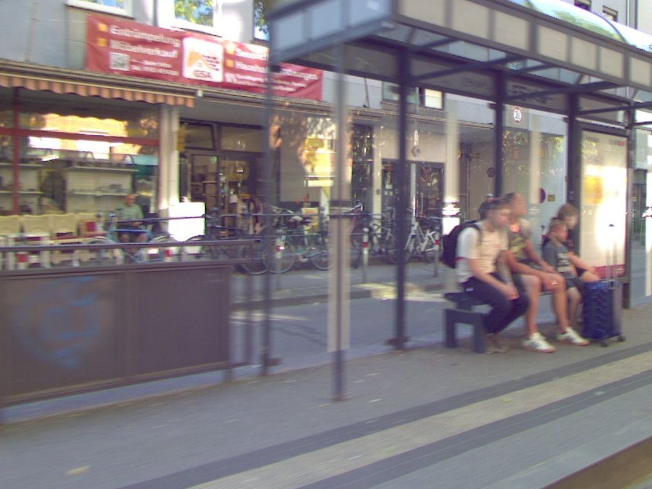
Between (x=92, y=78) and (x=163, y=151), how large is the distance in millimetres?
2469

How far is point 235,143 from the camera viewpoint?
19.7 m

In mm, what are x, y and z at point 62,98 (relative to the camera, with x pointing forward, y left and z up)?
(13638, 5566, 2989)

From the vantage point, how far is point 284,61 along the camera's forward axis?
458cm

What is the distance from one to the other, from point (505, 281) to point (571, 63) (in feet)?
5.80

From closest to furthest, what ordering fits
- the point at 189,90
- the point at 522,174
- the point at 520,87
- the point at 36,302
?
the point at 36,302 → the point at 520,87 → the point at 189,90 → the point at 522,174

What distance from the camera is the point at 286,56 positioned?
4379 mm

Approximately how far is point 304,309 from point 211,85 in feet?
18.5

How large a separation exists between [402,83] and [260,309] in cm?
463

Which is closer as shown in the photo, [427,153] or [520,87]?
[520,87]

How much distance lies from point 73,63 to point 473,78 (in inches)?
368

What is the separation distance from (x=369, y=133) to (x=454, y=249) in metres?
12.1

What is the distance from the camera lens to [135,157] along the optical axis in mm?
13940

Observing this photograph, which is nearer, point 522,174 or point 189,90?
point 189,90

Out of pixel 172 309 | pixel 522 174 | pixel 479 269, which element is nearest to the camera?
pixel 479 269

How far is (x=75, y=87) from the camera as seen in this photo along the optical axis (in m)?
11.1

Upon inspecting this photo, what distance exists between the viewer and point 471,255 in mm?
5184

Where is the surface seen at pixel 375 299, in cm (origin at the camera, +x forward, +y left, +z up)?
(959, -77, -81)

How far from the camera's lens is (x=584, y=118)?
6.76 metres

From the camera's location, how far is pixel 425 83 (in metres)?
5.34

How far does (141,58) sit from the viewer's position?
11796 mm

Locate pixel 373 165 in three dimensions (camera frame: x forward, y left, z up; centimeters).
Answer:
(1688, -131, 206)
